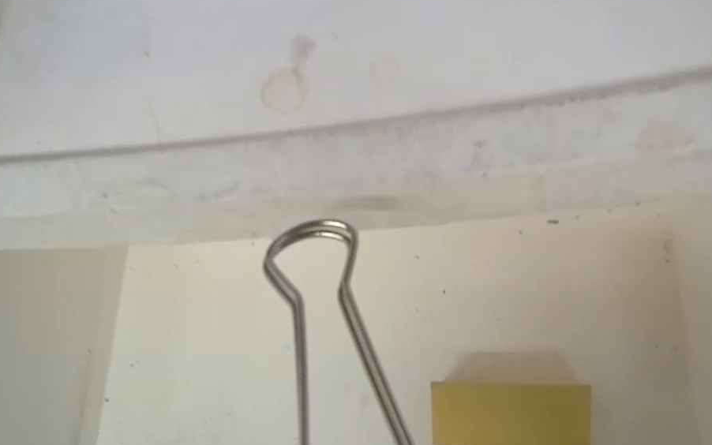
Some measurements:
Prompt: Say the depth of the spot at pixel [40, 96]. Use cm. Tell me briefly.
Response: The spot at pixel [40, 96] is at a depth of 18.7 cm.

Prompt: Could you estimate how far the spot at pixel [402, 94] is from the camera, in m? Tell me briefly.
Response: Along the camera's viewing axis, the spot at pixel [402, 94] is 0.148 m out.

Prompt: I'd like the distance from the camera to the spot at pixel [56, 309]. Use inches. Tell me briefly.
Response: The camera is separated from the spot at pixel [56, 309] by 8.1 in.

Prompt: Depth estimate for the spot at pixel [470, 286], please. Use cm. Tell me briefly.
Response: The camera is separated from the spot at pixel [470, 286] by 20.0 cm.

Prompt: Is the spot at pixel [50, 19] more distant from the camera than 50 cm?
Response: no

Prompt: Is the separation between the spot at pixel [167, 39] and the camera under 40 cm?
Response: yes

